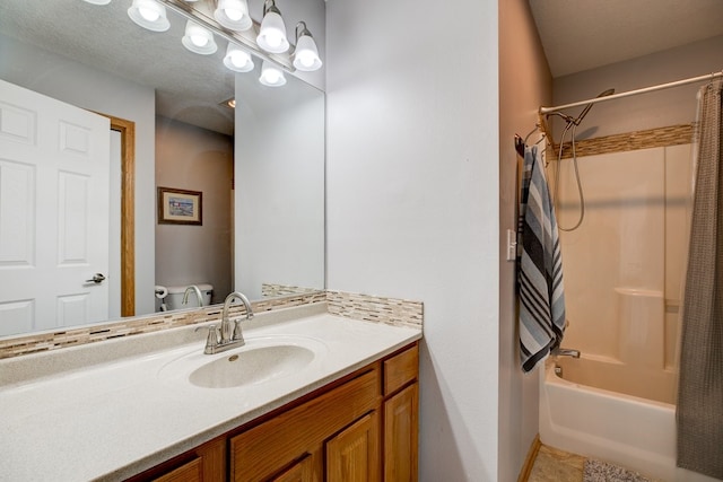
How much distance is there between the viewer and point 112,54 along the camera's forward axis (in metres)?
1.10

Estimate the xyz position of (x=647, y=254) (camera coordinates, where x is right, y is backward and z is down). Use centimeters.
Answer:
(192, -219, 9)

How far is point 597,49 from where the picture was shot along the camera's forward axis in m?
2.13

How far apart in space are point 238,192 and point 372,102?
0.78 metres

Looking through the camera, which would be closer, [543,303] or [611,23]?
[543,303]

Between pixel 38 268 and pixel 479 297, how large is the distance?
1.45 m

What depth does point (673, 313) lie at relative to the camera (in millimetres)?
2113

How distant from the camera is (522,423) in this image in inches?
63.8

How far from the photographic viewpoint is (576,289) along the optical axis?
8.00 ft

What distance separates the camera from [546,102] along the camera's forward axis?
228cm

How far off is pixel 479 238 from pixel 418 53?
87 cm

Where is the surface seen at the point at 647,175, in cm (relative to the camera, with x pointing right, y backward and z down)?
(192, -219, -44)

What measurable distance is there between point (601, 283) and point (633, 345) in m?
0.44

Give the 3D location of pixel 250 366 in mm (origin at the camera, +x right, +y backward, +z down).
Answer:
(-411, -1203, 463)

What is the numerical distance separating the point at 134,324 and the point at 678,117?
3179mm

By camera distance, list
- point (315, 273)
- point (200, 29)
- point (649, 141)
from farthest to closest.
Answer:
1. point (649, 141)
2. point (315, 273)
3. point (200, 29)

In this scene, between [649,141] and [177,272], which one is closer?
[177,272]

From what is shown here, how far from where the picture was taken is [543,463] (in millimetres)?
1786

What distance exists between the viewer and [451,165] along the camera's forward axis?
1351 millimetres

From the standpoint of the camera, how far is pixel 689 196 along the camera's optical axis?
171 cm

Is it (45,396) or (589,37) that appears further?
(589,37)

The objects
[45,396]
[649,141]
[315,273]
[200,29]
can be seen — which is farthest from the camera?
[649,141]

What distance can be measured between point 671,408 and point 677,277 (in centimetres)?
89
